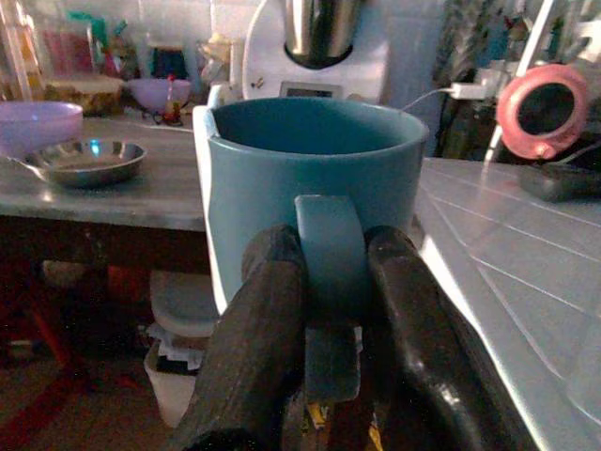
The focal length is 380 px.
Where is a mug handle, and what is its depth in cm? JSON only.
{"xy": [331, 230], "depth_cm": 8.5}
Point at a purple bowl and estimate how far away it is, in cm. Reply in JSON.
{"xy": [148, 91], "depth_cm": 79.7}
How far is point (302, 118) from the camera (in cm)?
17.0
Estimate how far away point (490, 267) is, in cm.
29.1
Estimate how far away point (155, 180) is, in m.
0.47
